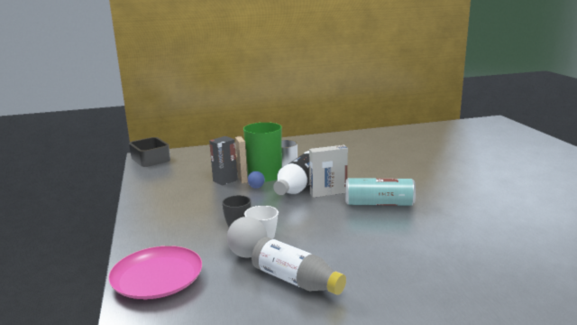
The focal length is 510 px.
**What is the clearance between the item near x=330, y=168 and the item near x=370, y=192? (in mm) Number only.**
23

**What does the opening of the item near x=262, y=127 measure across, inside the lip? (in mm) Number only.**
83

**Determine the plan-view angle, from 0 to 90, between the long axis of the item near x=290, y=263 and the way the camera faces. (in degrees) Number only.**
50

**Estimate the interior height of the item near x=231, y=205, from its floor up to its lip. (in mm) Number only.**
48

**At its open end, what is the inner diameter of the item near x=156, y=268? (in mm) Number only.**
139

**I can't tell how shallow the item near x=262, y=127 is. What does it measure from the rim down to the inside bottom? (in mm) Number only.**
111

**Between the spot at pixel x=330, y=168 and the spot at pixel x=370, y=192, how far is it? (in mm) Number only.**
105

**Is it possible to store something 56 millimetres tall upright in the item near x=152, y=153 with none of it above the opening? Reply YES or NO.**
NO

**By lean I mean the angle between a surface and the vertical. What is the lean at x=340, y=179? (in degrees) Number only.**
0

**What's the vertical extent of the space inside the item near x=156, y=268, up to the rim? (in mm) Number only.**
13

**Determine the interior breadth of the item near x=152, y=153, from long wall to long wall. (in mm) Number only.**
67

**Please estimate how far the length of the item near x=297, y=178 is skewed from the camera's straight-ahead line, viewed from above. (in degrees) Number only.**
29

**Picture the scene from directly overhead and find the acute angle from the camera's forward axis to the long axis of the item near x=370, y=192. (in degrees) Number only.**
84

